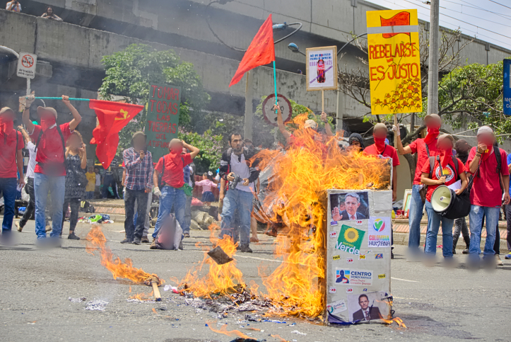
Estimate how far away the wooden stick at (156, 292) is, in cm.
417.2
